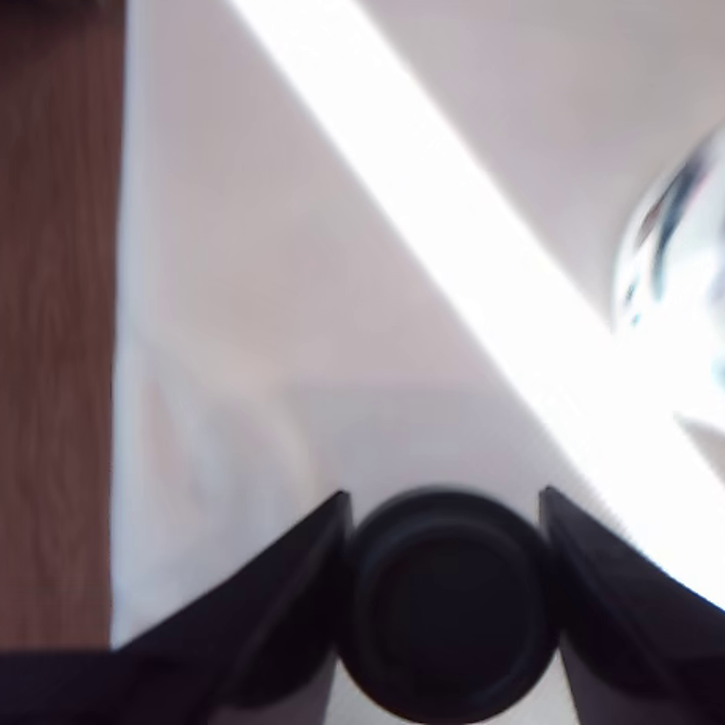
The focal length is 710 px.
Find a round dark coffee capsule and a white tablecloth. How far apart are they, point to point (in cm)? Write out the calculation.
Round dark coffee capsule: pixel (448, 607), depth ≈ 10.6 cm
White tablecloth: pixel (301, 285), depth ≈ 16.3 cm
Gap across the image ≈ 6.1 cm
Depth gap = 16.3 − 10.6 = 5.7 cm
Distance = √(gap across the image² + depth gap²) = √(6.1² + 5.7²) = 8.3 cm
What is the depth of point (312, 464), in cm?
16.6
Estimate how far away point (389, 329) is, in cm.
16.6
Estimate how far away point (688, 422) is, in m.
0.176
